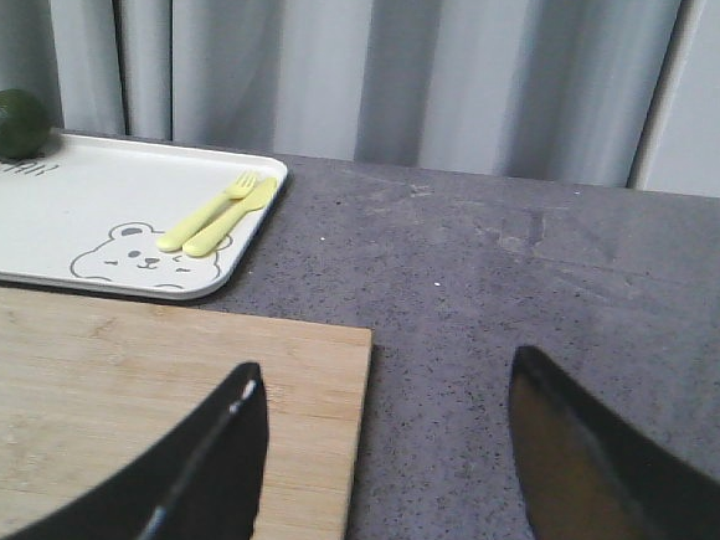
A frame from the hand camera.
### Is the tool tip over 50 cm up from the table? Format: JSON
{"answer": false}

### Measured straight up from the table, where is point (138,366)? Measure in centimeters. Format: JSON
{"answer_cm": 1.7}

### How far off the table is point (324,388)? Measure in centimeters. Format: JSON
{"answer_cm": 1.6}

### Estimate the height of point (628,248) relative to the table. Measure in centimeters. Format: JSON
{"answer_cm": 0.0}

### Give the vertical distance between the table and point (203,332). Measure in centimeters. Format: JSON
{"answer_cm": 1.7}

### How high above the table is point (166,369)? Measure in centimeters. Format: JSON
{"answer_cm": 1.6}

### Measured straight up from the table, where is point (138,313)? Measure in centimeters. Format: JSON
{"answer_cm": 1.8}

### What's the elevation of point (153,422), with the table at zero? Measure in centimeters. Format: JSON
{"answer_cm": 1.6}

